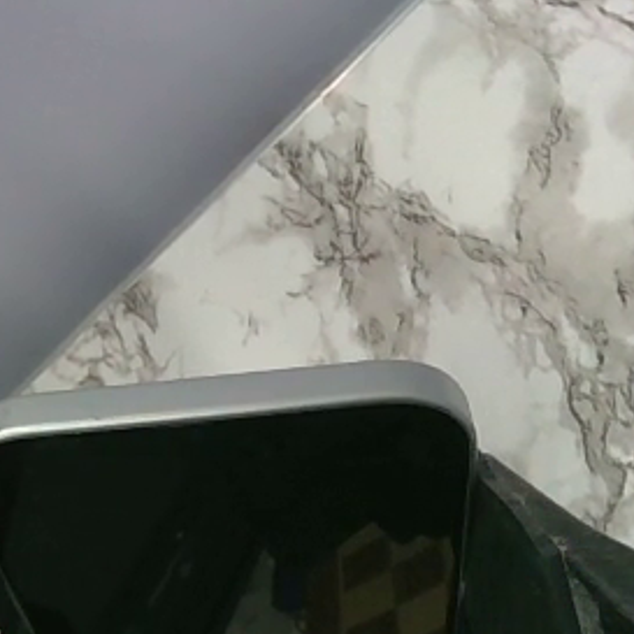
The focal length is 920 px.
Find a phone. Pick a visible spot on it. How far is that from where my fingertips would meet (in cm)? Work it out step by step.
Where the fingertips would meet: at (233, 474), depth ~ 14.9 cm
Phone: at (226, 551), depth ~ 13.3 cm
Ahead = object depth - fingertip depth = 13.3 - 14.9 = -1.6 cm
Right of the fingertips ~ 0.0 cm
Down from the fingertips ~ 0.9 cm
Total distance = sqrt(ahead**2 + right**2 + down**2) = sqrt((-1.6)**2 + 0.0**2 + 0.9**2) = 1.8 cm
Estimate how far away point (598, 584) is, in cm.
8.9
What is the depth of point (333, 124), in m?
0.490
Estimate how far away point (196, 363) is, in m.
0.484
